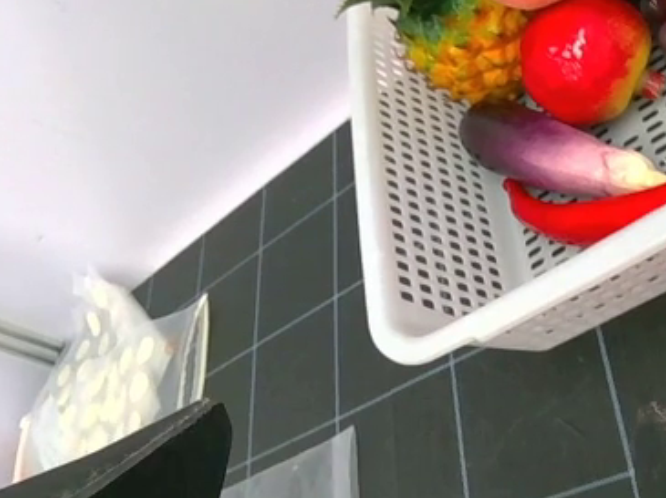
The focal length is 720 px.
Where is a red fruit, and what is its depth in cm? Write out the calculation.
Position in the image: (584, 59)
Edges: (520, 57), (648, 57)
Apparent span = 648 − 520 = 128 px
Physical span ≈ 7.2 cm
Depth = focal length × physical span / apparent span = 720 × 7.2 / 128 = 40.5 cm
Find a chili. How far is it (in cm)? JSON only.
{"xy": [593, 212], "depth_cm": 38.9}
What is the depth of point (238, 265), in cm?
70.3
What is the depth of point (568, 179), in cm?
40.6
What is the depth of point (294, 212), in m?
0.667
